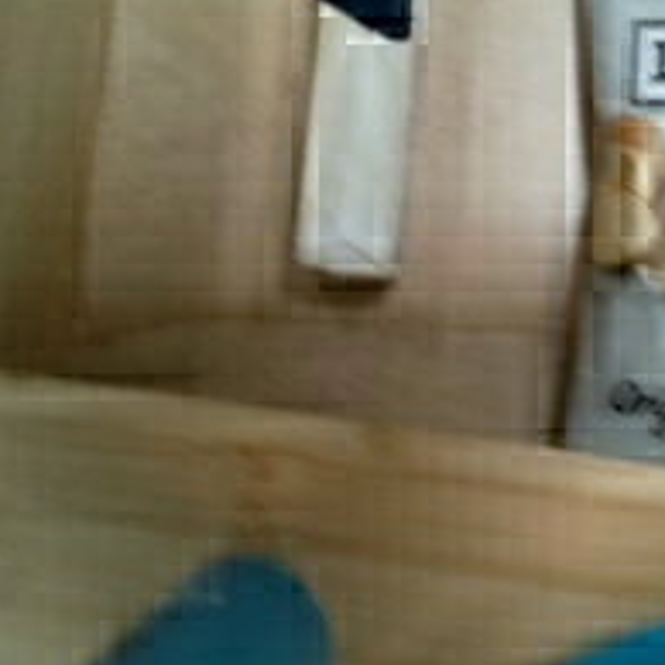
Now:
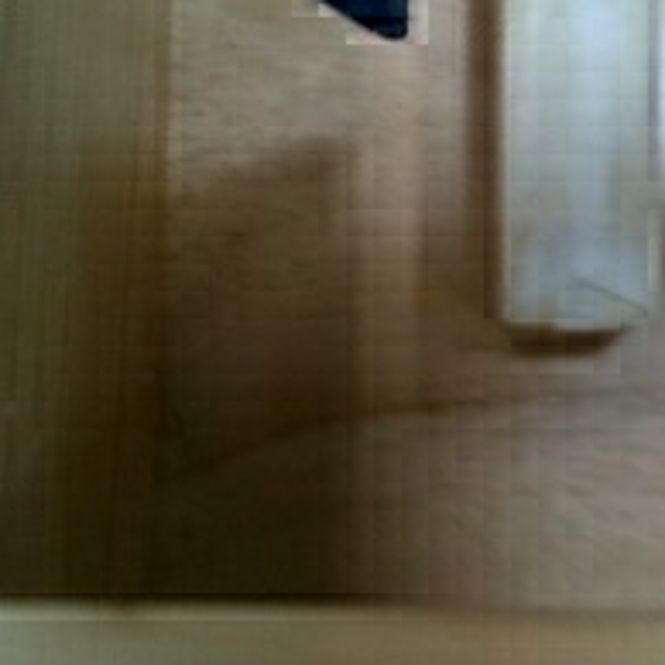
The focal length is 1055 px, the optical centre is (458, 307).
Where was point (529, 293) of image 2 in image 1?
[312, 245]
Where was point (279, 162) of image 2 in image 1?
[175, 144]
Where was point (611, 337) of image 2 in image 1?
[378, 287]
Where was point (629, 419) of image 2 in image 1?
[385, 340]
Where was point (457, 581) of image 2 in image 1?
hidden
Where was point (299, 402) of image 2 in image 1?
[170, 304]
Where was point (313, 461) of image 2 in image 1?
[174, 343]
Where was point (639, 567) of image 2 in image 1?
hidden
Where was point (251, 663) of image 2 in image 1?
[79, 409]
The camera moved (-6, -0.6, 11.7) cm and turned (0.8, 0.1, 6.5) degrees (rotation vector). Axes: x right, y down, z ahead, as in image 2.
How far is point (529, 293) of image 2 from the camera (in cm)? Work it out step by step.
Match in image 1: (312, 245)
Lens distortion: small
With the camera's turn undone = (312, 245) rotated by (-0.8, -0.1, -6.5) degrees = (305, 277)
Disparity in x = 305 - 529 = -224 px
Pixels from centre = 305 - 458 = -153 px
Depth = (focal length * move right - pixels from centre * move ahead) / disparity = (1055 * (-6) - (-153) * 11.7) / (-224) = (-6330 - (-1790.1)) / (-224) = -4539.9 / (-224) = 20.3 cm
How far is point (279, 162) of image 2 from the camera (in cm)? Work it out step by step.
Match in image 1: (175, 144)
Lens distortion: small
With the camera's turn undone = (175, 144) rotated by (-0.8, -0.1, -6.5) degrees = (158, 192)
Disparity in x = 158 - 279 = -121 px
Pixels from centre = 158 - 458 = -300 px
Depth = (focal length * move right - pixels from centre * move ahead) / disparity = (1055 * (-6) - (-300) * 11.7) / (-121) = (-6330 - (-3510)) / (-121) = -2820 / (-121) = 23.3 cm
